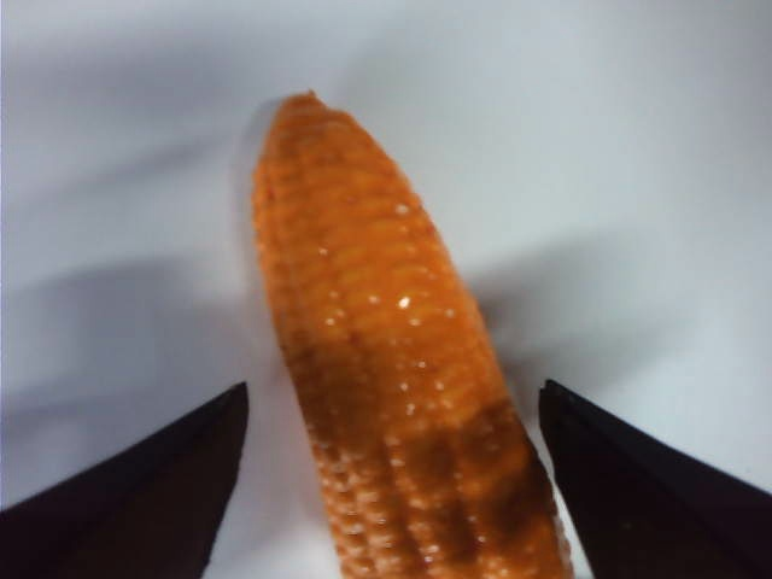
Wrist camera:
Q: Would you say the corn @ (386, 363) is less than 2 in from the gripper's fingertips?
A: yes
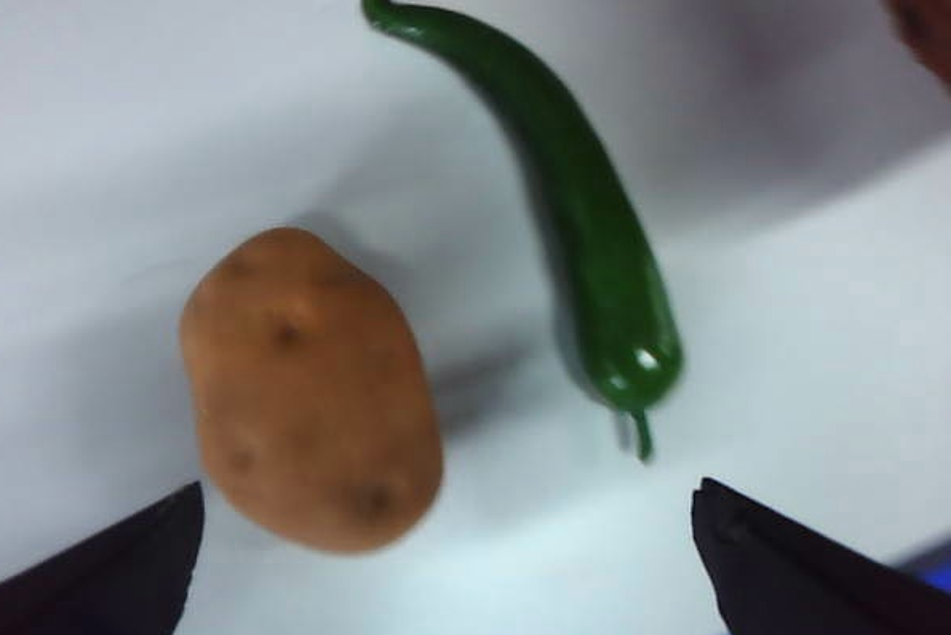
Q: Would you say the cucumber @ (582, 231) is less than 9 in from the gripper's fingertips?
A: yes
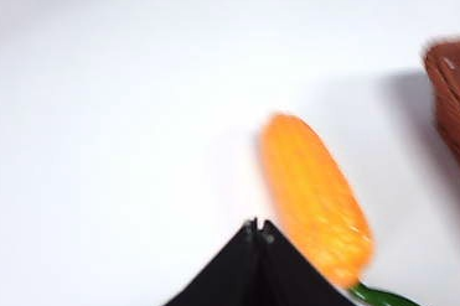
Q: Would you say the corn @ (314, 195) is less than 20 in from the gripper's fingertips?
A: yes
